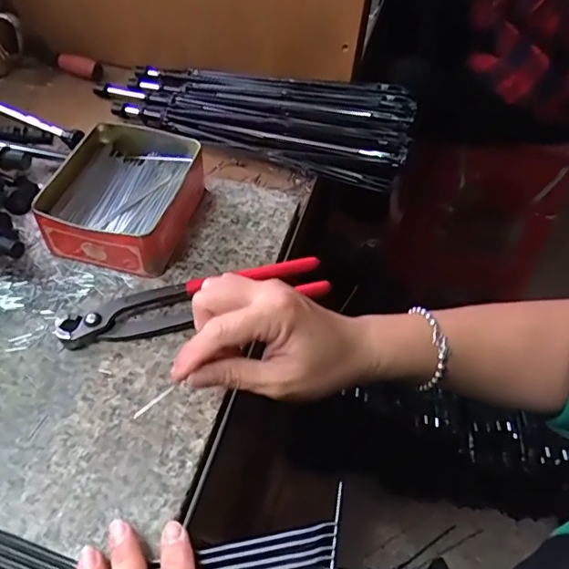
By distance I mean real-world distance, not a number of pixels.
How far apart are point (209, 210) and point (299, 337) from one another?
0.201 m

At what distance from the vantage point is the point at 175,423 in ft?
1.115

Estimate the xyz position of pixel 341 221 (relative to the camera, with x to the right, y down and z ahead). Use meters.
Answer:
(0.156, -0.174, 1.432)

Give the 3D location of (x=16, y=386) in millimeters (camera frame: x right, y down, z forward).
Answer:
(-179, 68, 350)

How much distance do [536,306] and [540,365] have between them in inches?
1.81

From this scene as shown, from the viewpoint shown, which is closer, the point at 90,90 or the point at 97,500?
the point at 97,500

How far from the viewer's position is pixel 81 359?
0.365 m

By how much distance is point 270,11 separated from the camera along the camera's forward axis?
540 mm

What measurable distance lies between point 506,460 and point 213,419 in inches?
31.61

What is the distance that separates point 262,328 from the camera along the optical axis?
11.65 inches

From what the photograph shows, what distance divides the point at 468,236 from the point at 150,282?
4.215 ft

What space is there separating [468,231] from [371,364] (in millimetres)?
1258

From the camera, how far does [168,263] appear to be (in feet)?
1.361

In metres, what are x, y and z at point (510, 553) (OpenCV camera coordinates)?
(0.451, 0.538, 1.044)

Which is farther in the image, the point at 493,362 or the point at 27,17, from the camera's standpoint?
the point at 27,17

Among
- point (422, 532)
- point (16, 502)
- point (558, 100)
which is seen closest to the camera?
point (16, 502)

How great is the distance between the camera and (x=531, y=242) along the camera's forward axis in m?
1.581

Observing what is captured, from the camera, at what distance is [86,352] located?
0.369 m

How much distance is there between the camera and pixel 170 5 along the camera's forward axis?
0.560 meters

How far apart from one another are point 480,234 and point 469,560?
86.8 cm

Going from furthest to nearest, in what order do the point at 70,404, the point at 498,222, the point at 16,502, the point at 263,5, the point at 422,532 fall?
the point at 498,222, the point at 422,532, the point at 263,5, the point at 70,404, the point at 16,502

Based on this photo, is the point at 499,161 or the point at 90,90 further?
the point at 499,161

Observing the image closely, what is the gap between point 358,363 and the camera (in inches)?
12.86
